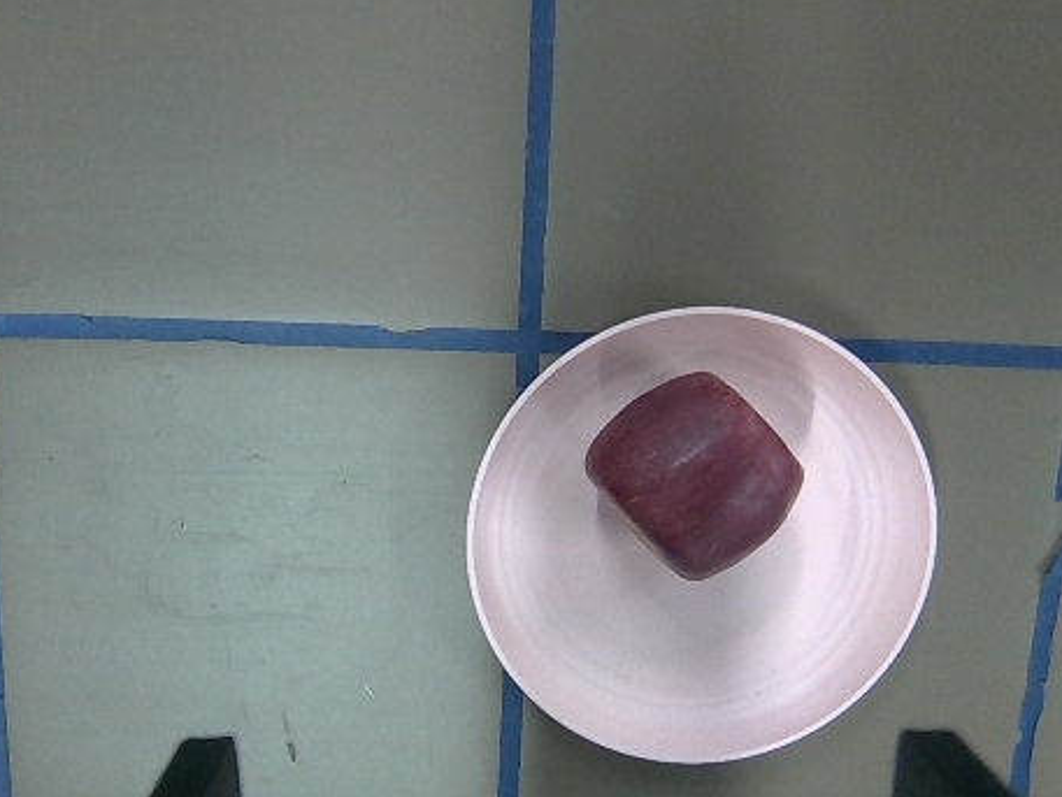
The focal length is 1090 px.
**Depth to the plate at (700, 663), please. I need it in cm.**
49.1cm.

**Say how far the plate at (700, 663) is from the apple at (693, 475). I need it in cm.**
12.1cm.

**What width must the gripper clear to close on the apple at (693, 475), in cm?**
7.4cm.

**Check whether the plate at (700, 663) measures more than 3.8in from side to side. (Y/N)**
Y.

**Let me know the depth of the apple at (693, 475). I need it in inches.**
15.9in.

